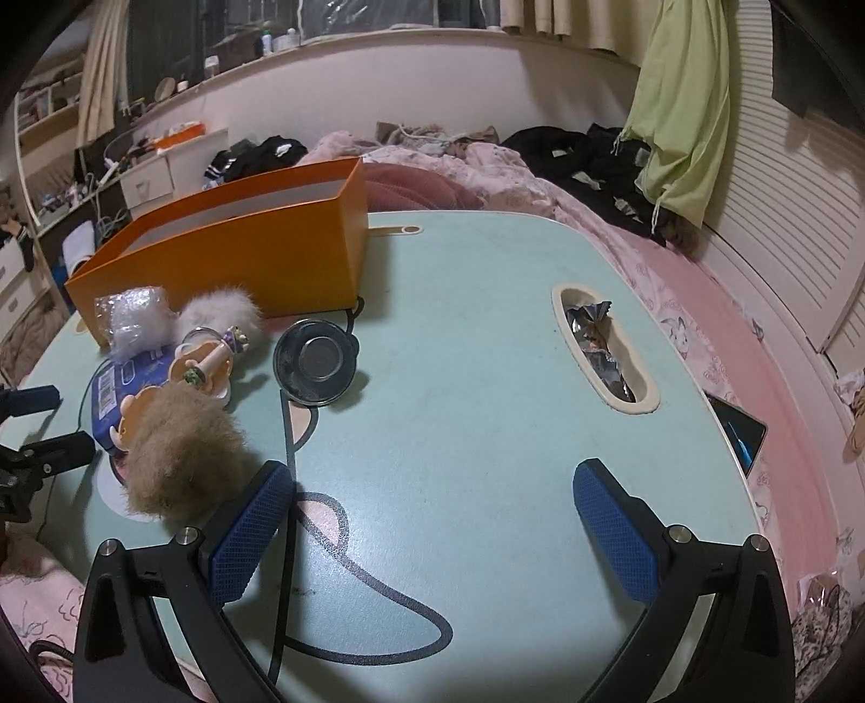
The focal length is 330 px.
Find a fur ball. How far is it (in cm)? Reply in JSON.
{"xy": [178, 454], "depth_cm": 7.6}
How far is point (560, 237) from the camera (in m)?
0.267
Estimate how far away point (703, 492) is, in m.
0.101
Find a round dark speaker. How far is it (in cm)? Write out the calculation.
Position in the image: (315, 368)
Endpoints: (302, 405), (326, 321)
Size in pixels = sqrt((326 - 302)**2 + (405 - 321)**2) = 87 px
Actual size ~ 3.8 cm
Distance from the camera = focal length * actual size / size in pixels = 330 * 3.8 / 87 = 14.4 cm
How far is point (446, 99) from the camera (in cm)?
95.2
